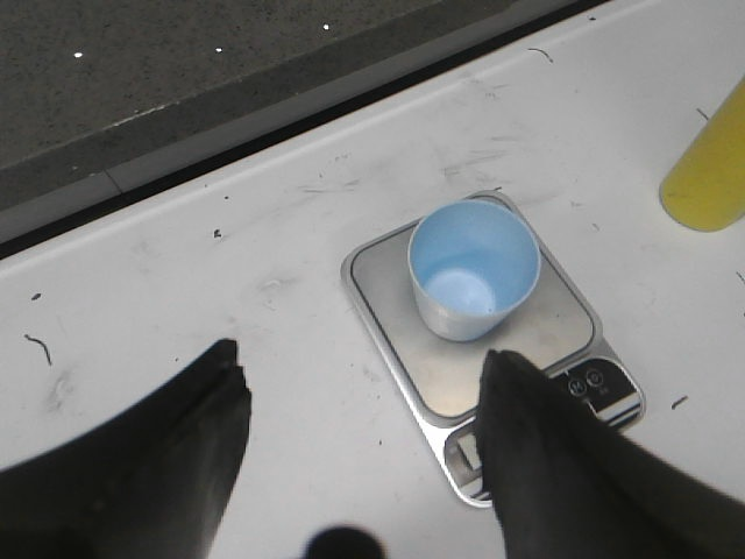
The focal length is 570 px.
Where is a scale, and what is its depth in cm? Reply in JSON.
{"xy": [554, 328], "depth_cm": 39.3}
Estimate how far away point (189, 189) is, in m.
0.493
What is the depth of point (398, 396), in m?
0.411
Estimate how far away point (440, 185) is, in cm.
49.0
